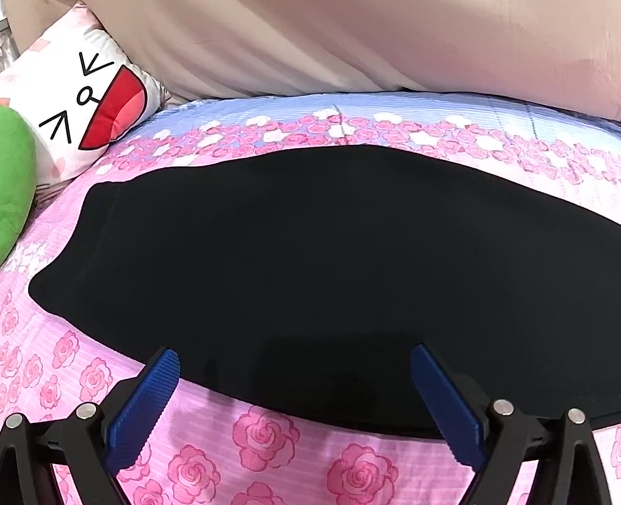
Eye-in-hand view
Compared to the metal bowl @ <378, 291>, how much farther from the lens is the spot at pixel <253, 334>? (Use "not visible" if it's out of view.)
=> not visible
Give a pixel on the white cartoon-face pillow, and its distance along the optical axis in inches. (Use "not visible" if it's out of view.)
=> <86, 95>, 14.7 in
